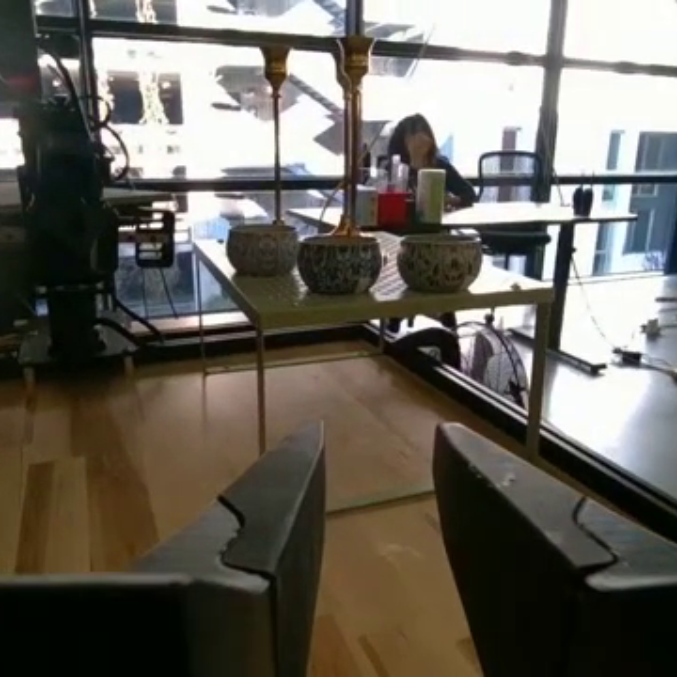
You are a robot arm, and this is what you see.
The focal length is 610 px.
the marbled bowl at (439,260) len:
60 millimeters
the marbled bowl at (439,260) width (real):
41 millimeters
